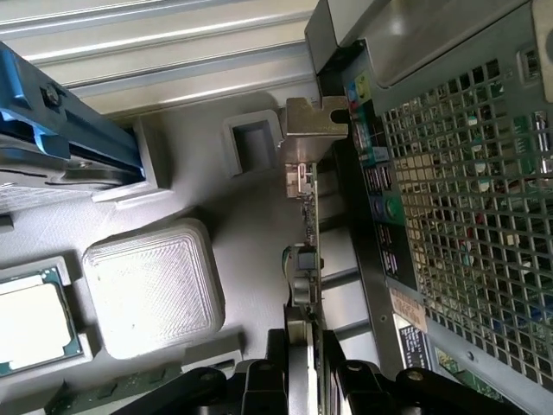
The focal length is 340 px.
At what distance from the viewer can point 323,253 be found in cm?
23.4

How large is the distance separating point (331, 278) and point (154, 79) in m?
0.175

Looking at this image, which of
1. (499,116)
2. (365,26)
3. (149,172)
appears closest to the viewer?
(499,116)

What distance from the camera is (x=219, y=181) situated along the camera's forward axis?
218 millimetres

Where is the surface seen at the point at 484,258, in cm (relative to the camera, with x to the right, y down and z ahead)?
(7.9, 1.8, 12.8)

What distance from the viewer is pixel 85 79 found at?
20.8 centimetres

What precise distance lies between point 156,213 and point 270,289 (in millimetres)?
89

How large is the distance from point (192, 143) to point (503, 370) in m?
0.195

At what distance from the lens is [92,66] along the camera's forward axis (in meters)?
0.208

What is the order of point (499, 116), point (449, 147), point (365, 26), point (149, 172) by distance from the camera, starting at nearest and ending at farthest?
point (499, 116), point (449, 147), point (365, 26), point (149, 172)

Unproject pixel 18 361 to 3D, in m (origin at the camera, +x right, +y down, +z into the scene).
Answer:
(-0.149, 0.087, 0.195)

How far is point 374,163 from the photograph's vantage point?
0.643 ft

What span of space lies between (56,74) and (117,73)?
0.116 feet

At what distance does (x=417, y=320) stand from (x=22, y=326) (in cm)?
22.6

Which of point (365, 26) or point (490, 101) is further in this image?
point (365, 26)

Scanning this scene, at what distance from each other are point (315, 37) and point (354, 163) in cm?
7.8

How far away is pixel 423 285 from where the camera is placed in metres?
0.177

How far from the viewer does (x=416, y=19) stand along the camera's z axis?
0.161 meters

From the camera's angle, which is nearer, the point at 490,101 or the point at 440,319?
the point at 490,101

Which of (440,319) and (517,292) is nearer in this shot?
(517,292)

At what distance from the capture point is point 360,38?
0.168 m

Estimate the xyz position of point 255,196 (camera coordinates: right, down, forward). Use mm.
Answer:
(-13, -10, 223)

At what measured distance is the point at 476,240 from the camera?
0.425 feet
